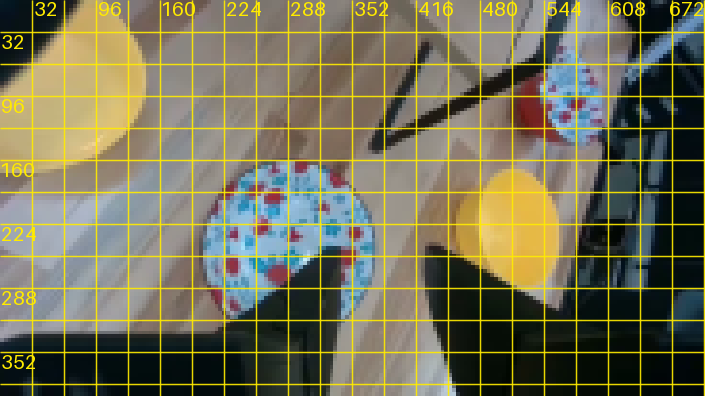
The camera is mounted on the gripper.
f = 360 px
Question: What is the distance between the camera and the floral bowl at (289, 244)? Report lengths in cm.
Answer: 28.0 centimetres

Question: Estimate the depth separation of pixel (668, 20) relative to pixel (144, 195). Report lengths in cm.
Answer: 32.9 centimetres

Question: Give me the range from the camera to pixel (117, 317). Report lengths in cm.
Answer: 23.1 centimetres

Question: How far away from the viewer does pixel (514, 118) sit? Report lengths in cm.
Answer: 43.6 centimetres

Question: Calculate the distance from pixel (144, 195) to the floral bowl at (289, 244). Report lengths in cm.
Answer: 10.8 centimetres

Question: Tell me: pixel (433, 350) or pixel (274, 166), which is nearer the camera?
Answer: pixel (274, 166)

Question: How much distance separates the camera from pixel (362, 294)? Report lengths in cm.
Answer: 25.3 centimetres

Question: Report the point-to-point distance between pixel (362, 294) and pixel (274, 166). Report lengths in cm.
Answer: 10.8 centimetres

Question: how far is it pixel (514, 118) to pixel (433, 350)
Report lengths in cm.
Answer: 29.0 centimetres

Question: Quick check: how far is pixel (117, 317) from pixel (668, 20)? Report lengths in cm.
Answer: 83.8 centimetres

